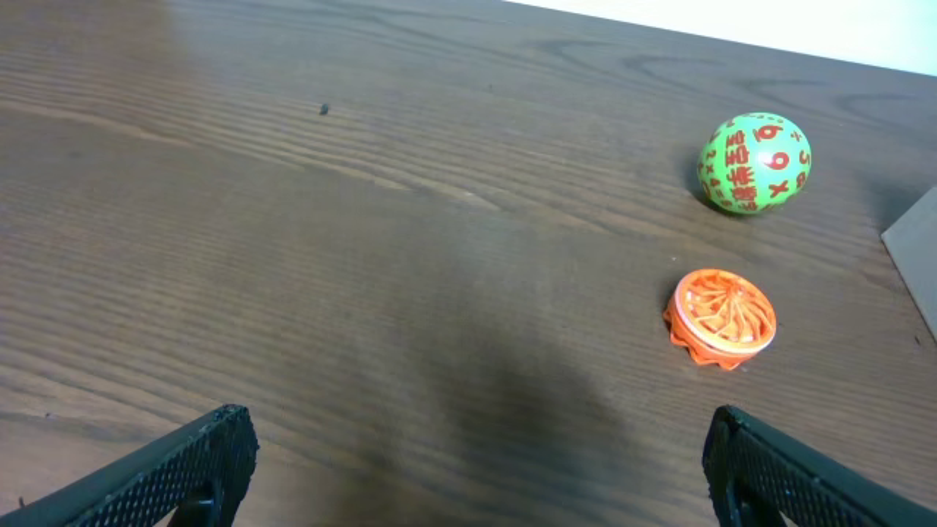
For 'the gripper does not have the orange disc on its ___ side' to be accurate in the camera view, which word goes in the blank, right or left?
left

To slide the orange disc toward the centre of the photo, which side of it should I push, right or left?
right

